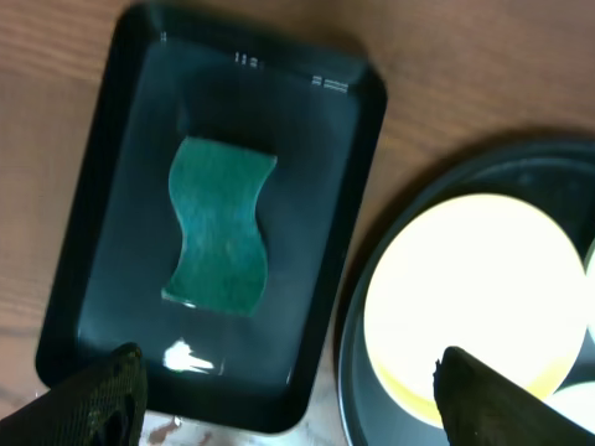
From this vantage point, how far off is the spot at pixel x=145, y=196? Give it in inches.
Roughly 11.9 inches from the viewpoint.
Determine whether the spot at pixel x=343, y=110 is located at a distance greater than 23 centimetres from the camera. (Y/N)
Y
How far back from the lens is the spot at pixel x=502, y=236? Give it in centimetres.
32.9 centimetres from the camera.
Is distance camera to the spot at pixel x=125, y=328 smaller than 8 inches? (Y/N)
N
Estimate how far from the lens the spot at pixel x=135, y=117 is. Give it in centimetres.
It's roughly 29.6 centimetres from the lens.
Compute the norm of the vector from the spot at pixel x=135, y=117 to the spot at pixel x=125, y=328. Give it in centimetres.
I'd say 16.0 centimetres.
